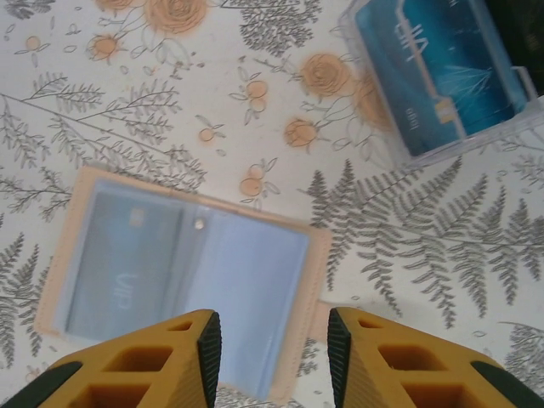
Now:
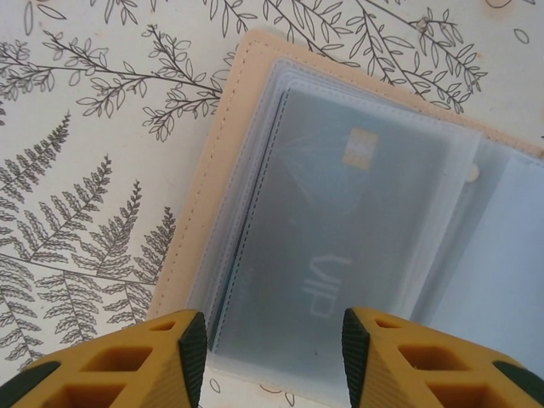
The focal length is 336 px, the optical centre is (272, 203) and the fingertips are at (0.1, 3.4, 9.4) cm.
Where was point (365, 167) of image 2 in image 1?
[140, 226]
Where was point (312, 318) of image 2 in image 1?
[119, 309]
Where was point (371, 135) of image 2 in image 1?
[141, 210]
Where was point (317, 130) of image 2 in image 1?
[114, 210]
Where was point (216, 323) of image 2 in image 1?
[70, 316]
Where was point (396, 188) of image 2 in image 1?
[158, 234]
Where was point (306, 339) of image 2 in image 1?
[118, 322]
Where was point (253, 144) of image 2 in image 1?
[85, 220]
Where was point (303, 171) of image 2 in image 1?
[109, 230]
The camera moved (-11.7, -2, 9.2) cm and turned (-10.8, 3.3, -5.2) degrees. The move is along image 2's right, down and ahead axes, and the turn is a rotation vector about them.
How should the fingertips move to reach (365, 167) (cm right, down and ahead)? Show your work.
In image 1: (140, 226)
Lens distortion: small
Without the rotation = (140, 226) rotated by (10.8, -3.3, 5.2) degrees = (117, 149)
Shift in x = 117 − 365 = -248 px
Pixels from centre = 117 − 272 = -155 px
Depth = (focal length × move right − pixels from centre × move ahead) ÷ shift = (336 × (-11.7) − (-155) × 9.2) ÷ (-248) = (-3931.2 − (-1426)) ÷ (-248) = -2505.2 ÷ (-248) = 10.1 cm
Right of the camera = (x − centre x) × depth ÷ focal length = (365 − 272) × 10.1 ÷ 336 = 2.8 cm
Down from the camera = (y − centre y) × depth ÷ focal length = (167 − 203) × 10.1 ÷ 336 = -1.1 cm
From the fingertips = (right, down, depth) − fingertips = (2.8, -1.1, 10.1) − (0.1, 3.4, 9.4) = (2.7, -4.5, 0.7) cm
Is that point where the fingertips would close? no
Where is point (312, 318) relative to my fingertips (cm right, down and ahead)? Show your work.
In image 1: (119, 309)
Lens distortion: small
Without the rotation = (119, 309) rotated by (10.8, -3.3, 5.2) degrees = (95, 230)
Shift in x = 95 − 312 = -217 px
Pixels from centre = 95 − 272 = -177 px
Depth = (focal length × move right − pixels from centre × move ahead) ÷ shift = (336 × (-11.7) − (-177) × 9.2) ÷ (-217) = (-3931.2 − (-1628.4)) ÷ (-217) = -2302.8 ÷ (-217) = 10.6 cm
Right of the camera = (x − centre x) × depth ÷ focal length = (312 − 272) × 10.6 ÷ 336 = 1.3 cm
Down from the camera = (y − centre y) × depth ÷ focal length = (318 − 203) × 10.6 ÷ 336 = 3.6 cm
From the fingertips = (right, down, depth) − fingertips = (1.3, 3.6, 10.6) − (0.1, 3.4, 9.4) = (1.2, 0.2, 1.2) cm
Is that point where the fingertips would close? maybe
